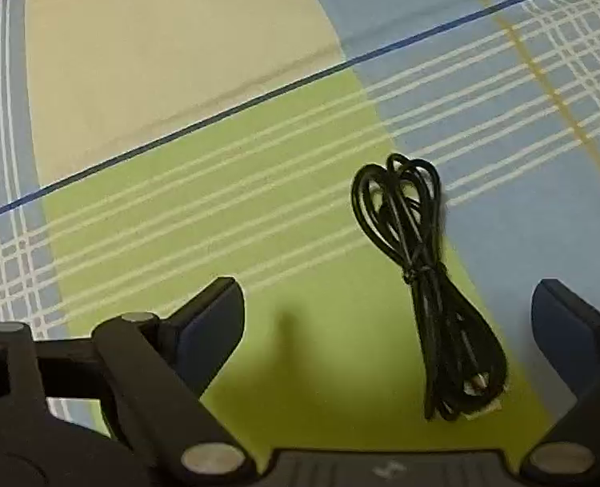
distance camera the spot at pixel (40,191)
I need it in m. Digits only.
0.243
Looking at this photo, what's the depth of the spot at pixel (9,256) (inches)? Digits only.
9.2
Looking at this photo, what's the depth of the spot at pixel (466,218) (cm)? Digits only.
21.4
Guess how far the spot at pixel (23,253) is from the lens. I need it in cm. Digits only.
23.4
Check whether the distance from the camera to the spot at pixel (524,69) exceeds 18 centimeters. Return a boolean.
true
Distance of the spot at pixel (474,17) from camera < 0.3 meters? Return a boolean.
true
